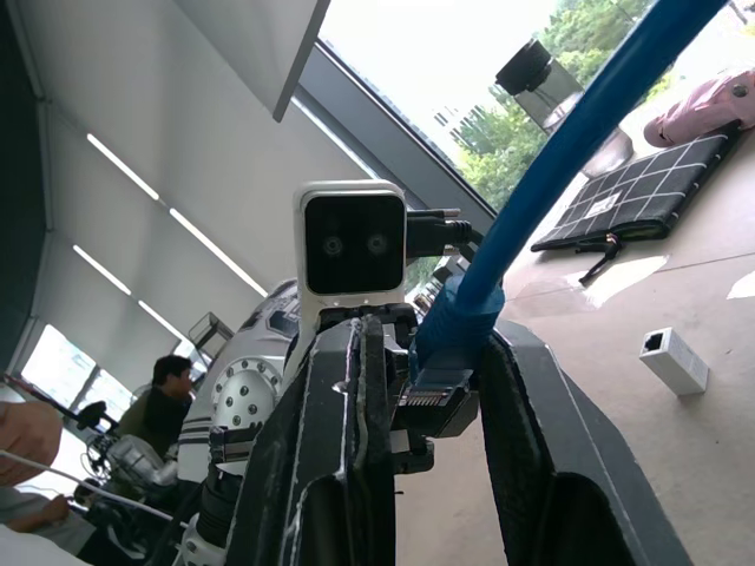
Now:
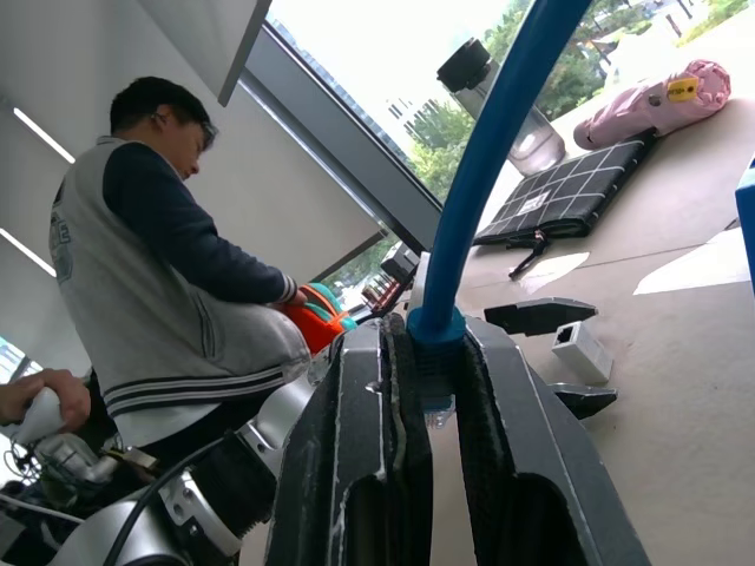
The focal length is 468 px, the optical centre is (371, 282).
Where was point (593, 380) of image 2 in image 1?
[688, 390]
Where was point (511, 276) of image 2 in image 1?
[581, 281]
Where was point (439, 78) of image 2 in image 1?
[497, 82]
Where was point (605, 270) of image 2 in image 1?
[691, 273]
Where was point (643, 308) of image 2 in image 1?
[740, 313]
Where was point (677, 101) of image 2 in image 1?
out of view
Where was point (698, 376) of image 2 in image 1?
out of view
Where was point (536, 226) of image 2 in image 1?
[607, 229]
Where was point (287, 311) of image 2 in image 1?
hidden
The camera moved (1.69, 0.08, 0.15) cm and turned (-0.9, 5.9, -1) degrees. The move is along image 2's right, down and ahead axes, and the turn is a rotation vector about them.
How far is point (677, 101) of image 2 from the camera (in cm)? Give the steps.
In image 1: out of view, so can't triangulate
Depth ≈ 40.0 cm
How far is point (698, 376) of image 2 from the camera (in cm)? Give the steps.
In image 1: out of view, so can't triangulate
Depth ≈ 22.3 cm
